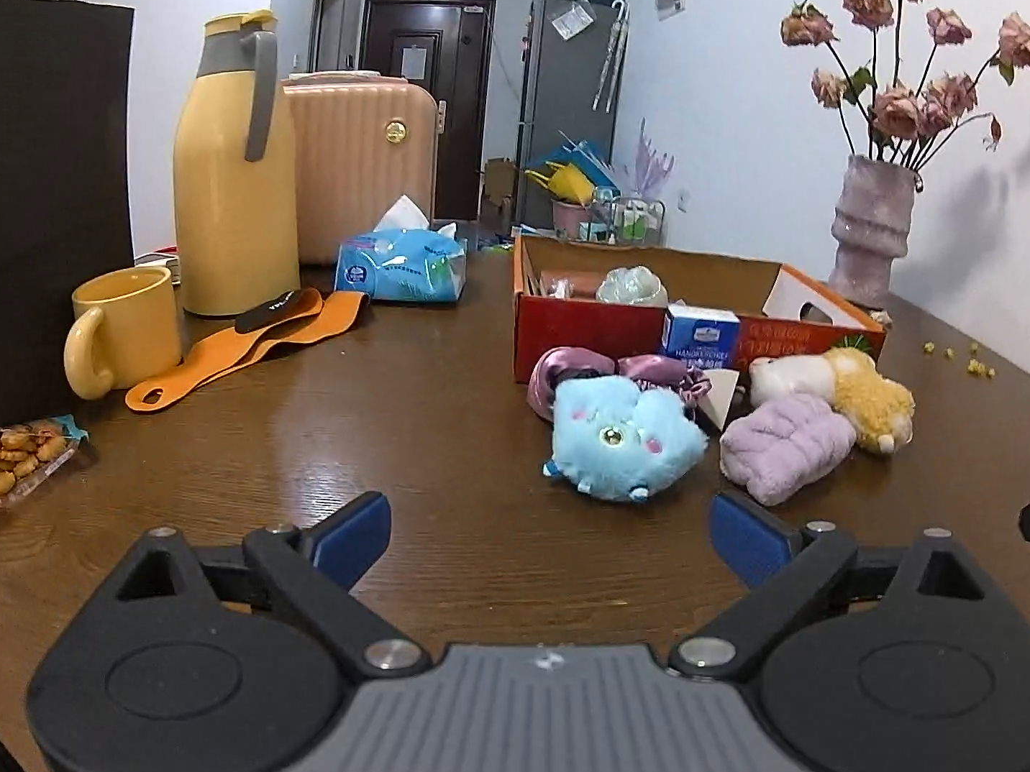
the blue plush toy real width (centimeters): 8.9
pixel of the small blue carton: [699, 336]
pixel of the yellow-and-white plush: [854, 393]
